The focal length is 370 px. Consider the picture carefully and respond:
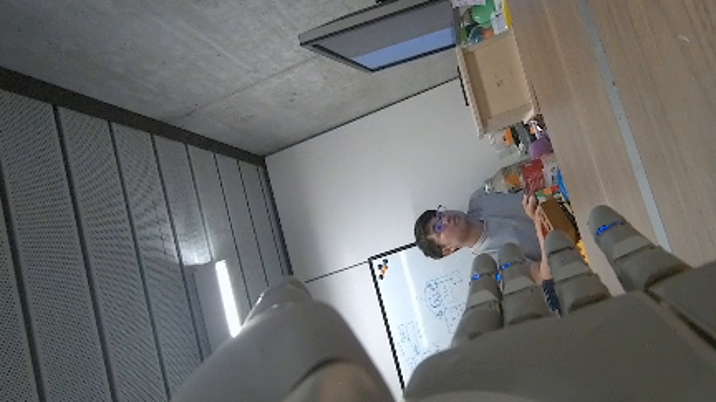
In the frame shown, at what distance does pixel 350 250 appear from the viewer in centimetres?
247.4

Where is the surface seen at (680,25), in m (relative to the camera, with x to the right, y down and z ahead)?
(0.166, -0.084, 0.169)

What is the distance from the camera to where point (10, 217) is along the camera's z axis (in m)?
1.40

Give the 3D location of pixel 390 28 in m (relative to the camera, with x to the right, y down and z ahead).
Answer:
(0.093, -0.403, 0.972)

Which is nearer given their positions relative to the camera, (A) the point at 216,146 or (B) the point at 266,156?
(A) the point at 216,146

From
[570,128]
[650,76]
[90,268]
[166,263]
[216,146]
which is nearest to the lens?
[650,76]

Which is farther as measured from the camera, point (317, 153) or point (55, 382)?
point (317, 153)

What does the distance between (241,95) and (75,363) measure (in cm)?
122.0

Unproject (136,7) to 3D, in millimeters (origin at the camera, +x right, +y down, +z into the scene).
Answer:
(-700, -576, 1406)

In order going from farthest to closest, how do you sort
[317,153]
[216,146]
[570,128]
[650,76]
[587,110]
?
1. [317,153]
2. [216,146]
3. [570,128]
4. [587,110]
5. [650,76]

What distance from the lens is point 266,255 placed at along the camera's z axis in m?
2.45

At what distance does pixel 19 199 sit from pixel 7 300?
313 millimetres

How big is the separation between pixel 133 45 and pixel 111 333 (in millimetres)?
979

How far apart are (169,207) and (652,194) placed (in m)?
2.03

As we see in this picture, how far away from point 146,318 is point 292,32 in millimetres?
1238

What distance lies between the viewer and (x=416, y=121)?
241.8cm

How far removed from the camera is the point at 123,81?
1748 mm

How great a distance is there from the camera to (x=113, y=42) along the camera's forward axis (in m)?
1.54

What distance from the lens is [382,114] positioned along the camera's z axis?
2505mm

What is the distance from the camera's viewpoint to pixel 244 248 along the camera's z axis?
229.1cm

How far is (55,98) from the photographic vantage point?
166.7cm

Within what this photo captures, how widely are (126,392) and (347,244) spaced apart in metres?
1.33

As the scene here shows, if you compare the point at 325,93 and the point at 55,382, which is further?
the point at 325,93
